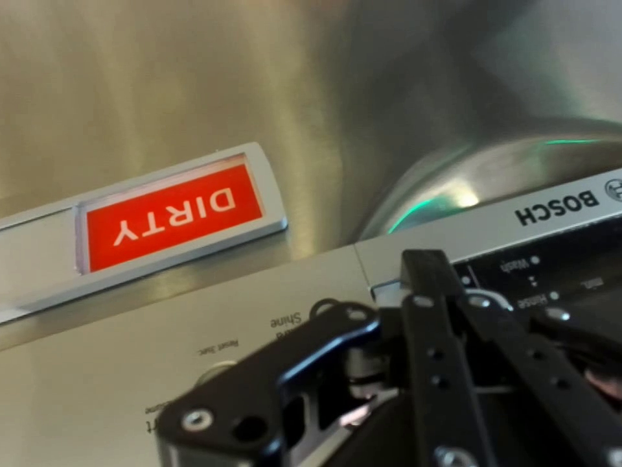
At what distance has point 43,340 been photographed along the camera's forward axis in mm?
184

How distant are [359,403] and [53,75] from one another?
28.3cm

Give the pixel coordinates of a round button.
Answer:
(324, 305)

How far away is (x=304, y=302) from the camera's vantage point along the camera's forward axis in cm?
17.6

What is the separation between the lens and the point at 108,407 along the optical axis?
167 mm

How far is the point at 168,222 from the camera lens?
0.696ft

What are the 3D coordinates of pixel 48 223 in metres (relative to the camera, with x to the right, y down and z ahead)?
(-0.117, -0.004, 0.219)

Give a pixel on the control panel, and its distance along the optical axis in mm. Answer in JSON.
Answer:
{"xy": [111, 331], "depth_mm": 182}

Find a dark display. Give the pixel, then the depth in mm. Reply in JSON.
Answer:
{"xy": [604, 260], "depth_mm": 174}

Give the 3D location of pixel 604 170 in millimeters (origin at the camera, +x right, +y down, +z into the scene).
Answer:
(134, -29, 210)

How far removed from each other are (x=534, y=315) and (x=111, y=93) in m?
0.258

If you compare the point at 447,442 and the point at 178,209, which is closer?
the point at 447,442

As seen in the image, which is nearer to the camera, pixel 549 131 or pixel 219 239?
pixel 219 239

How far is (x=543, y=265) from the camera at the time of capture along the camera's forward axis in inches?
6.90

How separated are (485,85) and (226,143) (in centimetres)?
14.2

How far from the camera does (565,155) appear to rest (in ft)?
0.714

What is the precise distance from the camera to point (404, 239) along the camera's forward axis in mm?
186

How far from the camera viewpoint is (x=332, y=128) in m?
0.244

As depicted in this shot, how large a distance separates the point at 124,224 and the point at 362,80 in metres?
0.147

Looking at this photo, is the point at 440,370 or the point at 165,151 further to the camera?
the point at 165,151
